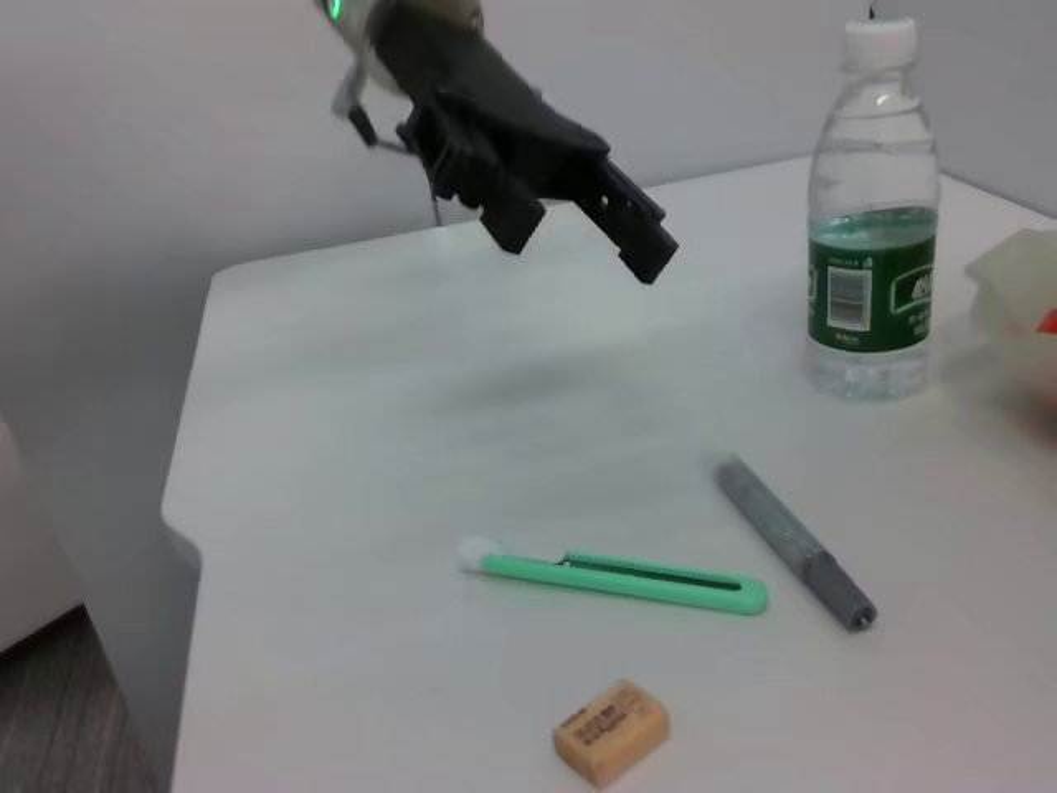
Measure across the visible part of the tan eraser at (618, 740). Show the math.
Actual size ≈ 2.3 cm
Opposite edges: (590, 704), (635, 761)
Apparent size = √((635 - 590)² + (761 - 704)²) = 73 px
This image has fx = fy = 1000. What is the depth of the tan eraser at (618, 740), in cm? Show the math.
Depth = focal length · actual size / apparent size = 1000 · 2.3 / 73 = 31.5 cm
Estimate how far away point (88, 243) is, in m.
0.83
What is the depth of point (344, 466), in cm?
52.2
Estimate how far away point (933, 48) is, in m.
0.81
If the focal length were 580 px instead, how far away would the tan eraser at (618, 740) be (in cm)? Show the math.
Depth = focal length · actual size / apparent size = 580 · 2.3 / 73 = 18.3 cm
